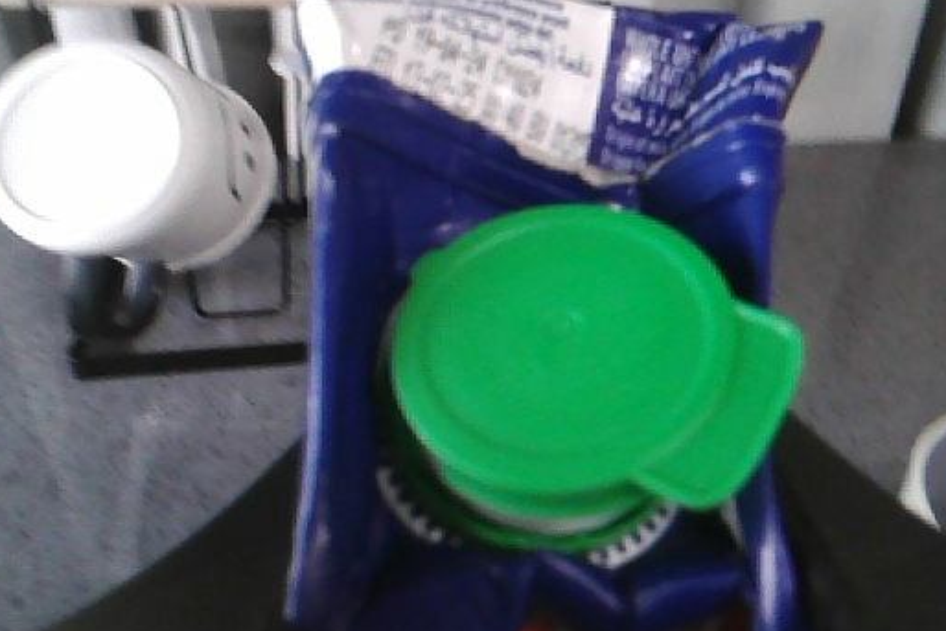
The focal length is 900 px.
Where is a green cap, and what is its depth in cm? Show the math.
Pixel: (586, 374)
Edge pixels: (392, 362), (801, 362)
Apparent size = 801 - 392 = 409 px
True size ≈ 3.3 cm
Distance = focal length · true size / apparent size = 900 · 3.3 / 409 = 7.3 cm
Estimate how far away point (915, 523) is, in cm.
7.4
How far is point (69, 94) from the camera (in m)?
0.346
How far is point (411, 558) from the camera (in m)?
0.076
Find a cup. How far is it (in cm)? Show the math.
Pixel: (118, 155)
Edge pixels: (112, 257), (141, 46)
Apparent size = √((141 - 112)² + (257 - 46)²) = 213 px
True size ≈ 8.3 cm
Distance = focal length · true size / apparent size = 900 · 8.3 / 213 = 35.1 cm
